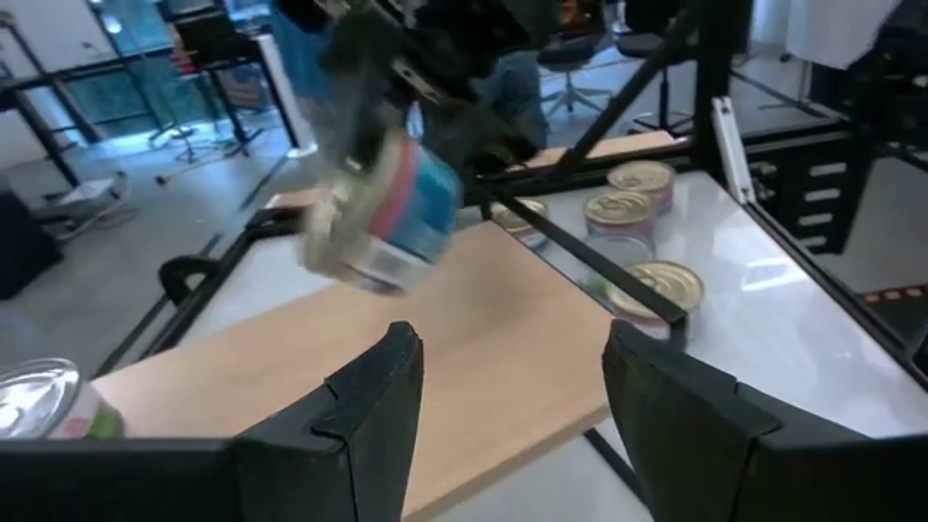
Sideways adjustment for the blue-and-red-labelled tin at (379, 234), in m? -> left by 0.048m
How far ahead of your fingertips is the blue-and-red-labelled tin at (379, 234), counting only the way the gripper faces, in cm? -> 9.5cm
